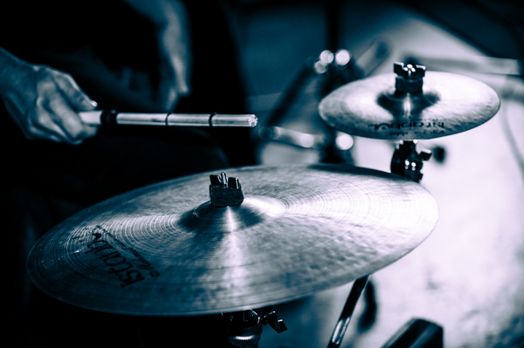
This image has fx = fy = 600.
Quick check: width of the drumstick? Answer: 1.7 cm
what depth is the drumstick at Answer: 81.4 cm
